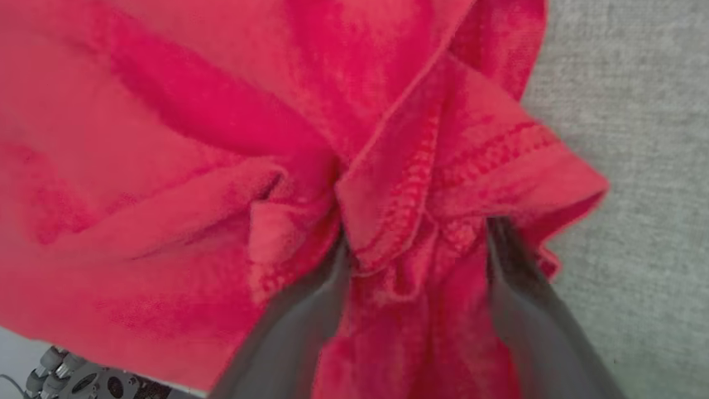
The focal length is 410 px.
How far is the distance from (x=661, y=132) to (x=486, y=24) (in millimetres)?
40

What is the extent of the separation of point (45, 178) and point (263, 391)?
0.390 ft

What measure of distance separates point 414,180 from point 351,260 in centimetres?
2.5

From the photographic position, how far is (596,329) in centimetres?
8.7

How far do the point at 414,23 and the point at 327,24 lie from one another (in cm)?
2.0

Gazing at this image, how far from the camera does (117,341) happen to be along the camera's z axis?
145 mm

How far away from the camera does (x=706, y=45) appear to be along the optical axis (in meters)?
0.06

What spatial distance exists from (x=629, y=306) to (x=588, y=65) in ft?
0.17

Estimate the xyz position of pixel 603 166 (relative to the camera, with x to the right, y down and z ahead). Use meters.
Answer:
(0.050, -0.007, 0.077)

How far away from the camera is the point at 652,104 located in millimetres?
70

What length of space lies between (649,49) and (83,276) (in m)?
0.17

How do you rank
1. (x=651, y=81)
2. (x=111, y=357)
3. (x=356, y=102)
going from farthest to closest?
(x=111, y=357) > (x=356, y=102) > (x=651, y=81)

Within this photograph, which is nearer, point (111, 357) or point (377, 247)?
point (377, 247)

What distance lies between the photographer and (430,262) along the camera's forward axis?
0.310 feet

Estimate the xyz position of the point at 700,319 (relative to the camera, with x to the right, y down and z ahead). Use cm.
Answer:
(7.2, 2.5, 7.7)

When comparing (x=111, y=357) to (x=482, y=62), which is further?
(x=111, y=357)

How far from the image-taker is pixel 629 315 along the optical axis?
8.3cm

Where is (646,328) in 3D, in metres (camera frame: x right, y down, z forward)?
(0.063, 0.028, 0.082)

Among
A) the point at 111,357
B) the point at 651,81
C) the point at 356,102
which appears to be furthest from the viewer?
the point at 111,357

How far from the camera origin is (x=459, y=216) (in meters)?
0.09

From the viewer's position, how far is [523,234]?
3.44 inches

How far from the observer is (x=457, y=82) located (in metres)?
0.08

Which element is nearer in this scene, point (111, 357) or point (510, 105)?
point (510, 105)
